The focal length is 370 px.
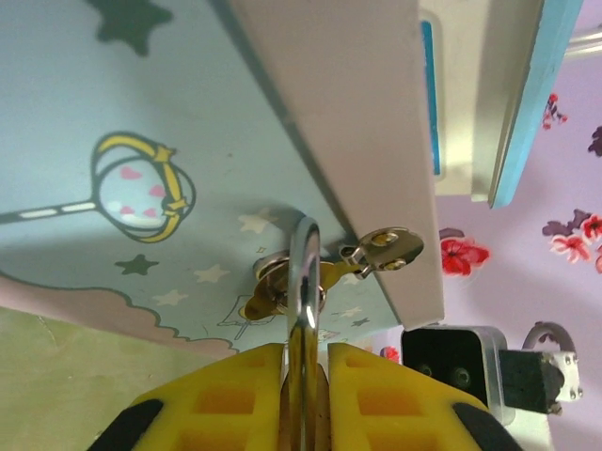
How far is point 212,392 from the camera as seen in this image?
6.9cm

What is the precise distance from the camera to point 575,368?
0.530 ft

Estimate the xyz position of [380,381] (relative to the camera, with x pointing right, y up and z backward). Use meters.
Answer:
(0.015, -0.030, -0.071)

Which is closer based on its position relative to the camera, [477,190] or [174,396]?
[174,396]

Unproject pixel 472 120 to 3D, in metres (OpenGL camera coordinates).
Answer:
(0.126, 0.077, -0.270)

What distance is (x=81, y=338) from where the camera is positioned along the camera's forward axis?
4.74 inches

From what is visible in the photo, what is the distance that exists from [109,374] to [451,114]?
0.859 ft

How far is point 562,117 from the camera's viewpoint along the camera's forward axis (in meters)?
0.650

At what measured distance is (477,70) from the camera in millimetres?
226

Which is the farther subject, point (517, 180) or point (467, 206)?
point (467, 206)

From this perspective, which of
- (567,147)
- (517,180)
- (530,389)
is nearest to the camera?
(530,389)

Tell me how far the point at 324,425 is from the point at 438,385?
2.3 cm

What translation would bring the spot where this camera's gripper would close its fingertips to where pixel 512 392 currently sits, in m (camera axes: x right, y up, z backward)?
(0.086, -0.039, -0.055)

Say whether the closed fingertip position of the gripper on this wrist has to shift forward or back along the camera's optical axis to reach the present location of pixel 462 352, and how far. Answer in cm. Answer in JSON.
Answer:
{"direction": "forward", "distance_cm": 6.7}

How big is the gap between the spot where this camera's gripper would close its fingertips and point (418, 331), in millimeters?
106

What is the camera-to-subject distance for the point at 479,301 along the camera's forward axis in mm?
619

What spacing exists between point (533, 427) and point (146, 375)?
0.157 meters

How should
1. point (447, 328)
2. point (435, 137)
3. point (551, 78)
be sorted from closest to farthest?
point (447, 328) < point (551, 78) < point (435, 137)

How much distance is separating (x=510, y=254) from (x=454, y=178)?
0.352 metres

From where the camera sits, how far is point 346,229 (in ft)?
0.231

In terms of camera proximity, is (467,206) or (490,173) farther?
(467,206)

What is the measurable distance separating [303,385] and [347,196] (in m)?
0.033

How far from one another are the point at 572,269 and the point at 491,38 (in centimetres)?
53.6

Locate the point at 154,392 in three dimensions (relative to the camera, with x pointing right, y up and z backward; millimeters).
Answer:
(-27, -31, -67)

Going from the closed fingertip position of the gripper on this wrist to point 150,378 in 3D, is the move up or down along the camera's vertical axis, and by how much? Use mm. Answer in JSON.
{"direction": "down", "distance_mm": 32}

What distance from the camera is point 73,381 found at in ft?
0.383

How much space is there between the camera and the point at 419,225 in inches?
2.80
